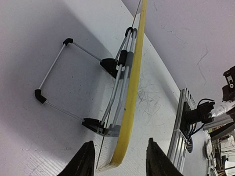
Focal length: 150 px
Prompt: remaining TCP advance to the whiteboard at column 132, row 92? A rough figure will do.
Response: approx. 1 cm

